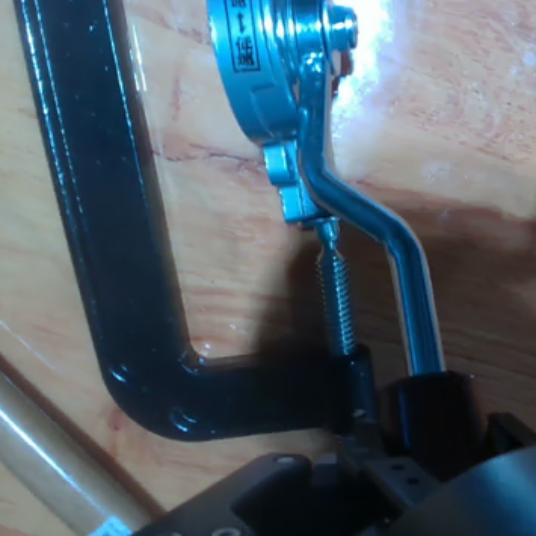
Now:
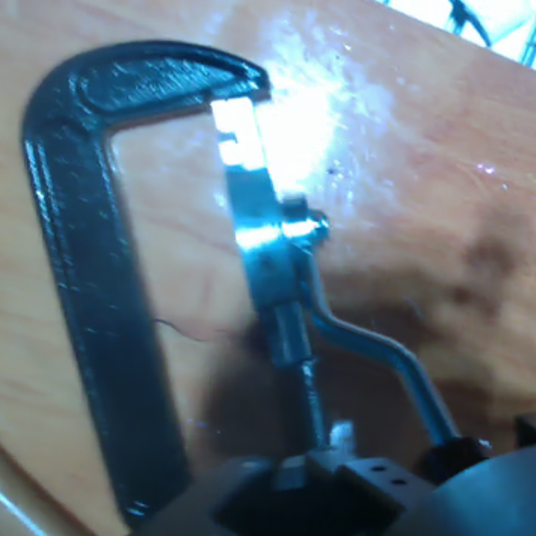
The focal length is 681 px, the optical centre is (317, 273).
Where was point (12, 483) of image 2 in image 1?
out of view
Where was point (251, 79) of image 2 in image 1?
out of view
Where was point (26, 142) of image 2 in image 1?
out of view
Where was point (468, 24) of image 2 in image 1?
out of view
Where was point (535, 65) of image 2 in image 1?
out of view
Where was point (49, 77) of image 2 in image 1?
out of view
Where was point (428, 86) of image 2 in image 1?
out of view
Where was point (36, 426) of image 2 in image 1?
out of view
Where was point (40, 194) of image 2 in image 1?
out of view
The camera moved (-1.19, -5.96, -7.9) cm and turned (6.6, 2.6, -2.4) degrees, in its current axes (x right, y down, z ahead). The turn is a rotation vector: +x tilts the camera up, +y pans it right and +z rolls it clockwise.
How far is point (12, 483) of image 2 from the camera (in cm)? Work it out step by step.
Same point in image 1: out of view, so can't triangulate
Depth ≈ 39.5 cm
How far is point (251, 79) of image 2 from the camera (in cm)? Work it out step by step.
Same point in image 1: out of view, so can't triangulate
Depth ≈ 37.0 cm
